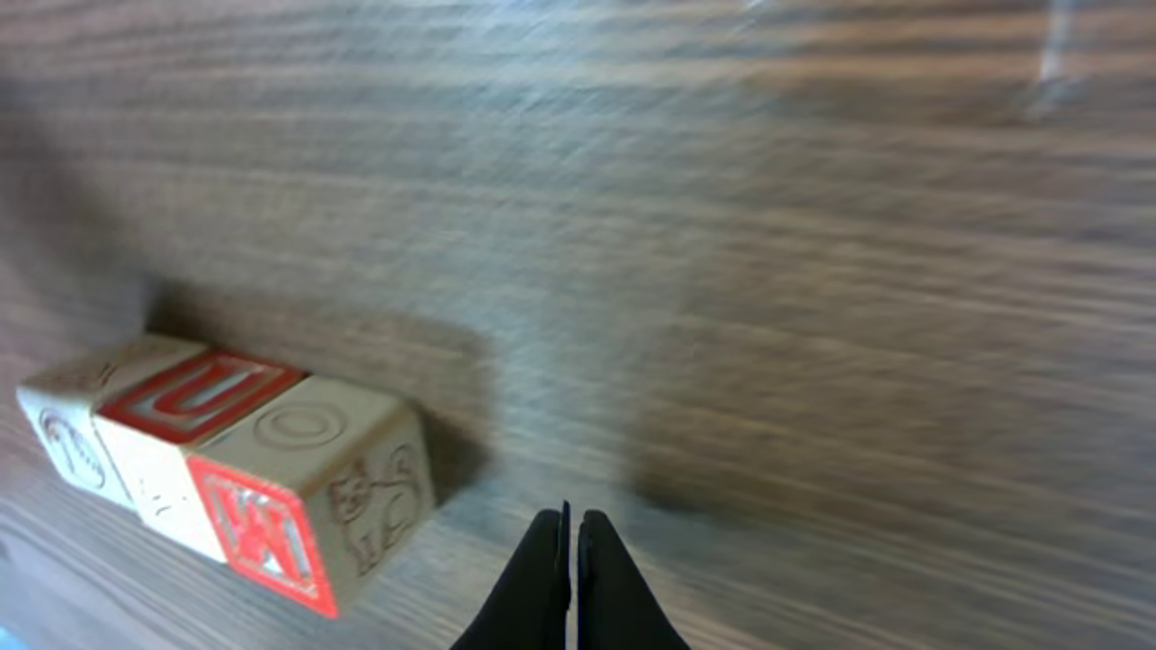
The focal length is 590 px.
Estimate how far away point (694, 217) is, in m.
0.077
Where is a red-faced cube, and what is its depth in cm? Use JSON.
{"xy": [311, 477], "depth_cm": 9.9}
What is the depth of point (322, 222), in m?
0.108
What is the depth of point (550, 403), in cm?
10.2
